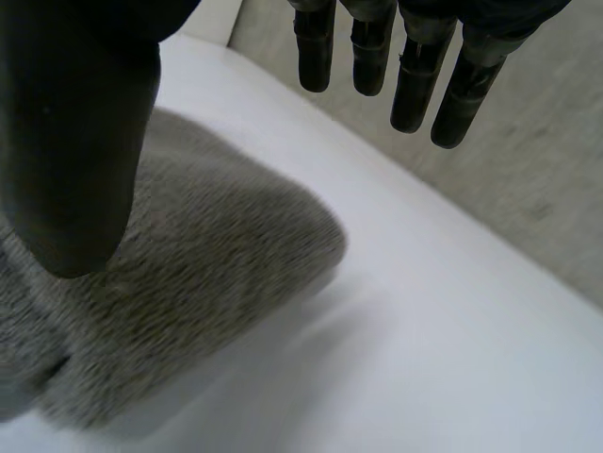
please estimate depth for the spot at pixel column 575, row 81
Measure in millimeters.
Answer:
538mm
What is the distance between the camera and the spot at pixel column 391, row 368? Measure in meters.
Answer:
0.261m
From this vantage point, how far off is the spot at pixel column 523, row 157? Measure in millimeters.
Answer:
593mm
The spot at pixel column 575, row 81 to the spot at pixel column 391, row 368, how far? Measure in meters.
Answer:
0.537m
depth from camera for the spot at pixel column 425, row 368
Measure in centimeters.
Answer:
27.4cm
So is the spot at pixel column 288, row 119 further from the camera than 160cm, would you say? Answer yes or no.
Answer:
no
